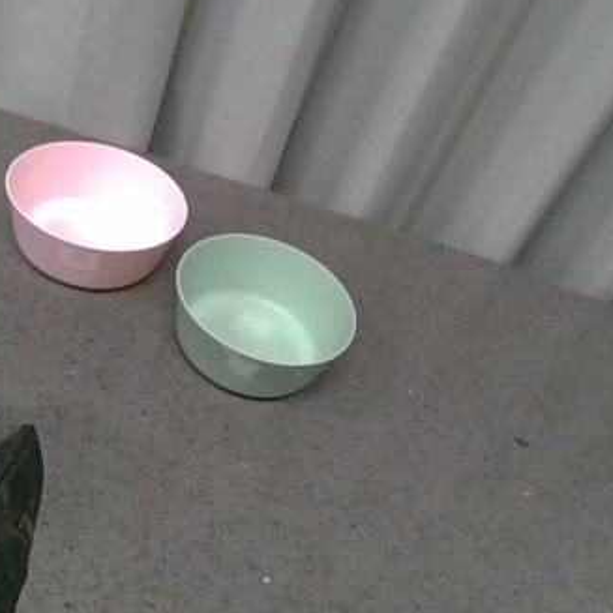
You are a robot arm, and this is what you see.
Operator: What's the approach-axis offset to the green bowl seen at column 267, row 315 from the fingertips? Round it.
Robot: 14 inches
Operator: State whether the green bowl appears left or right of the gripper.
Robot: Left
